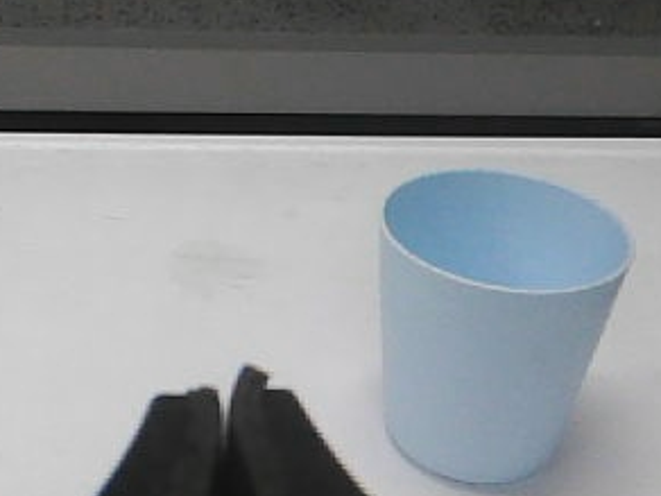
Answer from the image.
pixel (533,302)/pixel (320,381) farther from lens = pixel (320,381)
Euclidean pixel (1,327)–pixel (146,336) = 5.6 centimetres
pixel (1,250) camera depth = 46.3 centimetres
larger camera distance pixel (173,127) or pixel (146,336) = pixel (173,127)
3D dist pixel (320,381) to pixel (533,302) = 10.9 centimetres
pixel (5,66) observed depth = 55.5 centimetres
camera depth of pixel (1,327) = 41.6 centimetres
